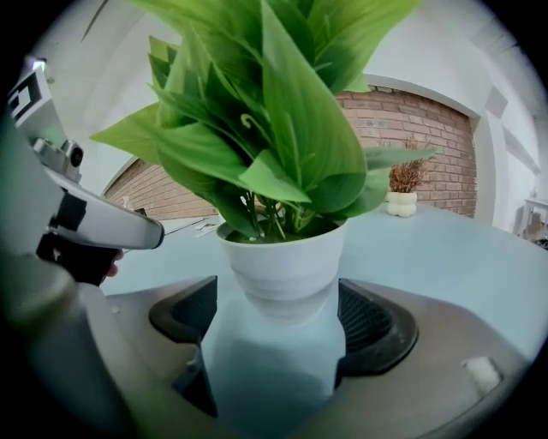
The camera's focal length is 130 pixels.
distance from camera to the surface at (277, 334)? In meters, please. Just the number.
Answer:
0.092
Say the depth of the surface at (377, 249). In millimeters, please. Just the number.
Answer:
194
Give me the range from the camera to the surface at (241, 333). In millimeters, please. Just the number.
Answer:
95
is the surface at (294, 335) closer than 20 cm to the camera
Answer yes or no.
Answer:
yes
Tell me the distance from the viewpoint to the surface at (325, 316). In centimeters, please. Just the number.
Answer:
10.3
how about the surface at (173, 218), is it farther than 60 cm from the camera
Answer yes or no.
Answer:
yes
